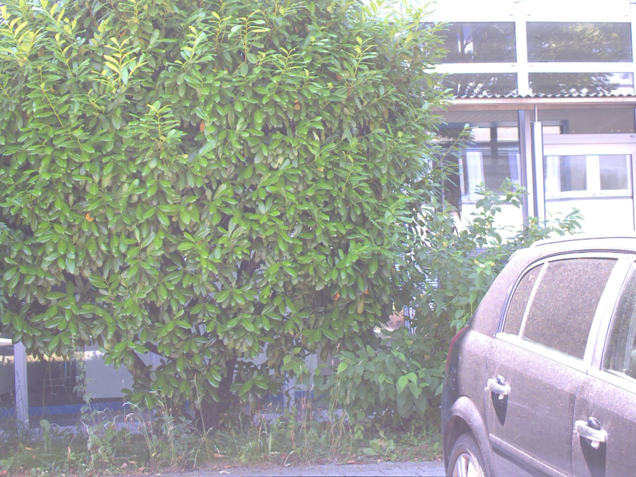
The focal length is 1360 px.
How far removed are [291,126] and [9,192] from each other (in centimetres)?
175

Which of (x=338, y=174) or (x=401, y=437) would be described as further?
(x=401, y=437)

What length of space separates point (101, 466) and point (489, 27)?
6637 millimetres

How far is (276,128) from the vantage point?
8306 millimetres

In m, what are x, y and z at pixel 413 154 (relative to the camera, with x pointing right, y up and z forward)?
(0.62, 0.54, 8.78)

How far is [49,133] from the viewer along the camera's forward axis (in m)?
7.98

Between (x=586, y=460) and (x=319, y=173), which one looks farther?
(x=319, y=173)

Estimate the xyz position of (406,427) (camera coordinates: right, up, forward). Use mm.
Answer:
(608, -1295, 9377)

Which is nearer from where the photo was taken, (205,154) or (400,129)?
(205,154)

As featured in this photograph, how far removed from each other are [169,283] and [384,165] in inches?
63.3

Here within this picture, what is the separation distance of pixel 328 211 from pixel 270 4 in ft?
4.54

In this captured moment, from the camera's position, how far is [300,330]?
868 centimetres

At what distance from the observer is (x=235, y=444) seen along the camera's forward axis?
8.69 metres

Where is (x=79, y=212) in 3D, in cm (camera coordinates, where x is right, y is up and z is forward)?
(-142, 16, 817)

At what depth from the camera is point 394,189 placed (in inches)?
346

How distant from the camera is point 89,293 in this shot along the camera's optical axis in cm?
862

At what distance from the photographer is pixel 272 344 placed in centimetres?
878

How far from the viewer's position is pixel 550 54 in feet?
48.2

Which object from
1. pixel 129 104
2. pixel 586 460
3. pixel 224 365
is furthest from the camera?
pixel 224 365

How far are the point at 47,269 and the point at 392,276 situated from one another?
2.19 metres

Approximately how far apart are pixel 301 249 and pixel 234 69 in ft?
3.81

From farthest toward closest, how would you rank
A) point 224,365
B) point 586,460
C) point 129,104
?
point 224,365
point 129,104
point 586,460

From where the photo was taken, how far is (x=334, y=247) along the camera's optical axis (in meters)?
8.50
